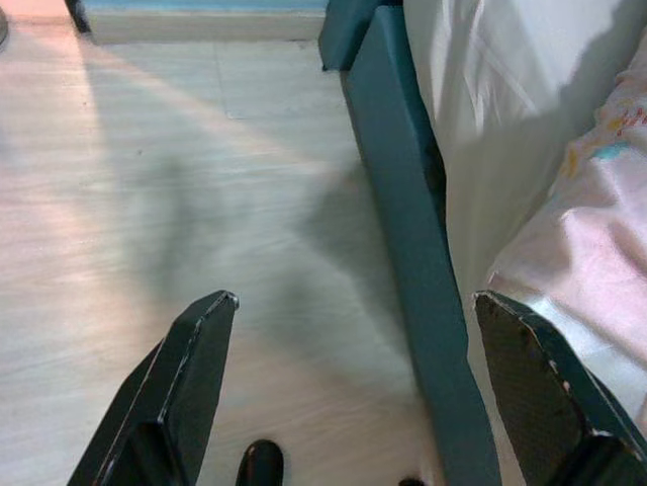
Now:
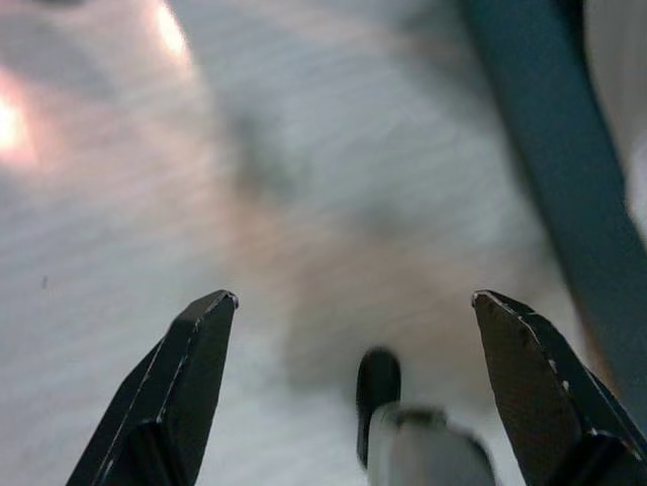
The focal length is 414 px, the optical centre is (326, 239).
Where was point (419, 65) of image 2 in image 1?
[329, 187]
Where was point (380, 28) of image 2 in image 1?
[299, 148]
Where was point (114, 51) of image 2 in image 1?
[16, 113]
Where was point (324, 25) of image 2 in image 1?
[246, 135]
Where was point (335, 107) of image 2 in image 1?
[244, 213]
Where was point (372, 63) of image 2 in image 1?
[287, 178]
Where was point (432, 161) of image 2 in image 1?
[331, 279]
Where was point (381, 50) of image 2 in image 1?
[297, 167]
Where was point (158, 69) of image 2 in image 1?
[63, 141]
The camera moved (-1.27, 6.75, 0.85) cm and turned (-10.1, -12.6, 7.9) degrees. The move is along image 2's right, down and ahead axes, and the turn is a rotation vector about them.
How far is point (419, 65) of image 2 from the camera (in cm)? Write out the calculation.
Match in image 1: (329, 187)
Lens distortion: small
Corrected for the turn = (329, 187) rotated by (10.1, 12.6, -7.9) degrees = (411, 102)
Parallax in y = 102 - 65 = 37 px
Pixels from centre = 102 - 239 = -137 px
Depth = (focal length · move down - pixels from centre · move ahead) / parallax = (414 · 6.75 - (-137) · 0.85) / 37 = (2794.5 - (-116.45)) / 37 = 2910.95 / 37 = 78.7 cm
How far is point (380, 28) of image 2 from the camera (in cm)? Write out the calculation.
Match in image 1: (299, 148)
Lens distortion: small
Corrected for the turn = (299, 148) rotated by (10.1, 12.6, -7.9) degrees = (373, 65)
Parallax in y = 65 - 28 = 37 px
Pixels from centre = 65 - 239 = -174 px
Depth = (focal length · move down - pixels from centre · move ahead) / parallax = (414 · 6.75 - (-174) · 0.85) / 37 = (2794.5 - (-147.9)) / 37 = 2942.4 / 37 = 79.5 cm
